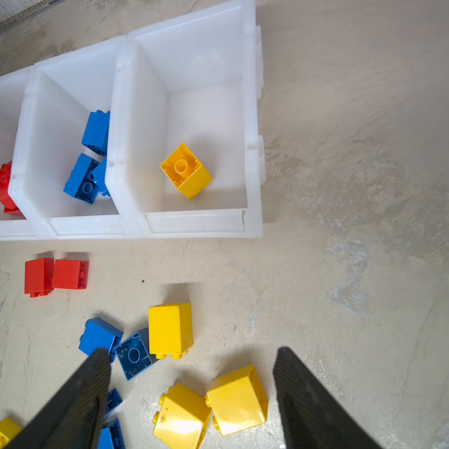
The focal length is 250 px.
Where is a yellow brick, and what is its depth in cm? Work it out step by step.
Pixel: (170, 317)
Opposite edges: (149, 333), (192, 330)
Span in the image = sqrt((192 - 149)^2 + (333 - 330)^2) = 43 px
Physical span ≈ 4.0 cm
Distance = focal length * physical span / span in the image = 250 * 4.0 / 43 = 23.3 cm
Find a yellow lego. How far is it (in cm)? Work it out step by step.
Pixel: (182, 167)
Opposite edges: (171, 154), (201, 190)
Span in the image = sqrt((201 - 171)^2 + (190 - 154)^2) = 47 px
Physical span ≈ 4.5 cm
Distance = focal length * physical span / span in the image = 250 * 4.5 / 47 = 23.9 cm
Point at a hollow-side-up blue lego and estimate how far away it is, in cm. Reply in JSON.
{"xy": [133, 351], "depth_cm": 25.1}
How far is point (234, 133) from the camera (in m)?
0.27
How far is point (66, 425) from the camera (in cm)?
6.4
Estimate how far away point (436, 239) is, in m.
0.20
